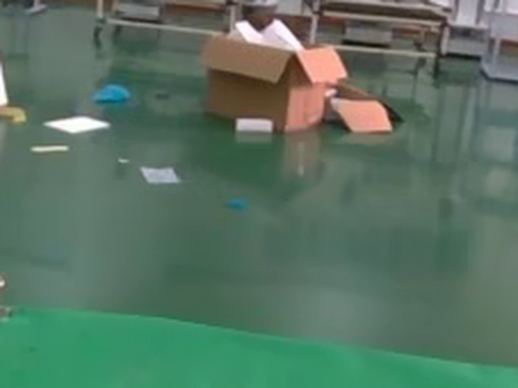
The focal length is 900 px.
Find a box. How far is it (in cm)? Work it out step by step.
Position in the image: (256, 83)
Opposite edges: (208, 78), (326, 91)
Apparent span = sqrt((326 - 208)^2 + (91 - 78)^2) = 119 px
Actual span: about 55.3 cm
Depth = focal length * actual span / apparent span = 900 * 55.3 / 119 = 418.2 cm
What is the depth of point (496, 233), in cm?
331.9
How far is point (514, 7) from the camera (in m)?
5.742
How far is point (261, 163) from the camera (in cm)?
382.4
